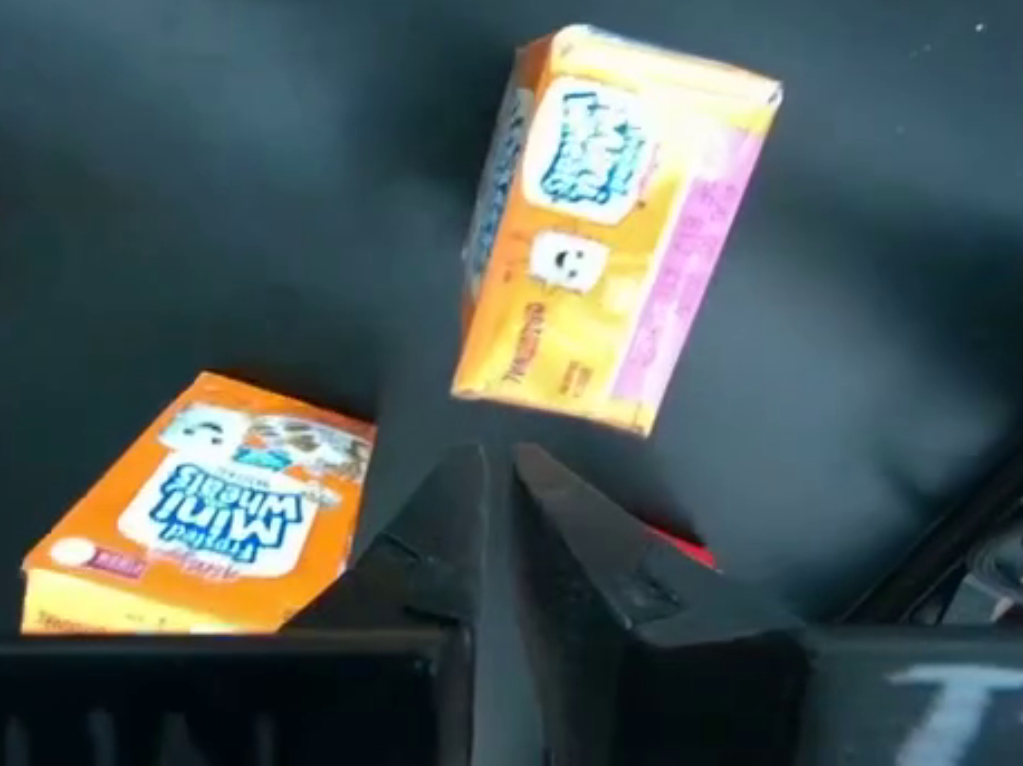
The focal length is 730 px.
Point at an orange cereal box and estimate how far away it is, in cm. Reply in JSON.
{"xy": [635, 121], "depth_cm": 11.5}
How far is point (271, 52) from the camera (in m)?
0.238
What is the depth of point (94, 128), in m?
0.251
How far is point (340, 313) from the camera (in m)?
0.269
